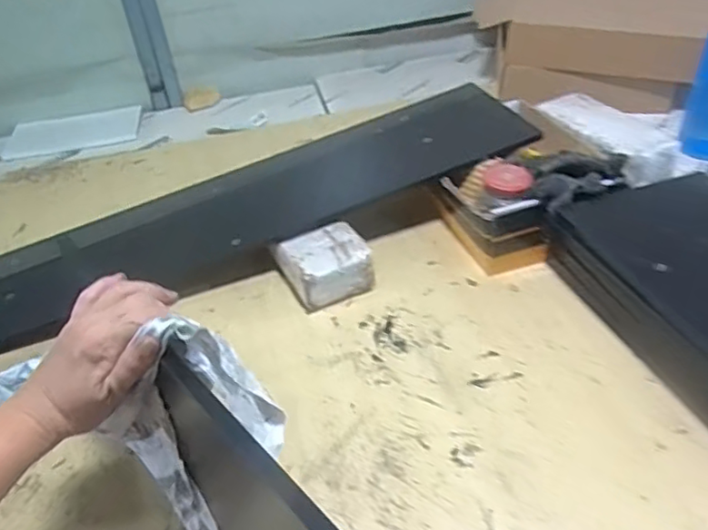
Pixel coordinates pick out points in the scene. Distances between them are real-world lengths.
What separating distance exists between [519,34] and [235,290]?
0.798 meters

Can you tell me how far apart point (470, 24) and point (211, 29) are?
0.643m

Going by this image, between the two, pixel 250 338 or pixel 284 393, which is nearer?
pixel 284 393

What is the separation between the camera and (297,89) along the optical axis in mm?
1420

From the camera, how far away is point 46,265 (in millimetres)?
886

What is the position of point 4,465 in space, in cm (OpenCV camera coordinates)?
(-23.8, 13.7, 40.0)

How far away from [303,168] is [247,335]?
0.929 feet

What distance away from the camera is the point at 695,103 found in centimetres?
109.1

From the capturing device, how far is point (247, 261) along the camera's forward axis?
2.866 feet

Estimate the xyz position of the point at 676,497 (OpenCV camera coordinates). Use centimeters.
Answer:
(30.6, 22.2, 58.9)

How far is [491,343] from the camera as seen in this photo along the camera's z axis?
76.7 centimetres

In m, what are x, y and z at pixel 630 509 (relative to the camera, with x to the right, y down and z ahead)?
(0.261, 0.232, 0.585)

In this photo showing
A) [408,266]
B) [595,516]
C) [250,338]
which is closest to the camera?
[595,516]

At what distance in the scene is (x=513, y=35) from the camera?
1.231 meters

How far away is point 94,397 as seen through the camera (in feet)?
1.416

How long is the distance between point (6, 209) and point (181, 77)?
511mm

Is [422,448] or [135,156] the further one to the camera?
[135,156]

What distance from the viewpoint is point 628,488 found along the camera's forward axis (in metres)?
0.602

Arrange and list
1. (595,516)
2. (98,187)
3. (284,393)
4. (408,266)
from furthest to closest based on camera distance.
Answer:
(98,187) → (408,266) → (284,393) → (595,516)

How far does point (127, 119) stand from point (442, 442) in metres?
1.070

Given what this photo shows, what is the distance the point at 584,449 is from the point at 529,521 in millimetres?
106

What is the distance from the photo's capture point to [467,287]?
857 millimetres

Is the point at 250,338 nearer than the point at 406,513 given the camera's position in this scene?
No
